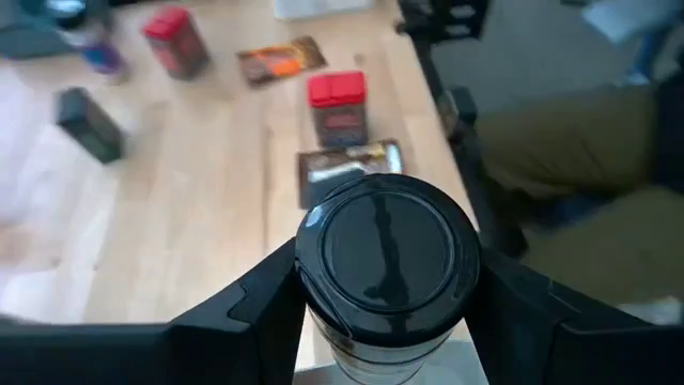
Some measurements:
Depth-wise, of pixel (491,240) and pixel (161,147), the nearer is pixel (491,240).
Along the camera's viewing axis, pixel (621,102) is 639 mm out.
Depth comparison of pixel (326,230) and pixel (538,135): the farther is pixel (538,135).
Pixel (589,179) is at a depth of 658 mm.
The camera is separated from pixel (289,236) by 381 mm.
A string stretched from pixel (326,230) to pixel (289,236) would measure 304 mm.
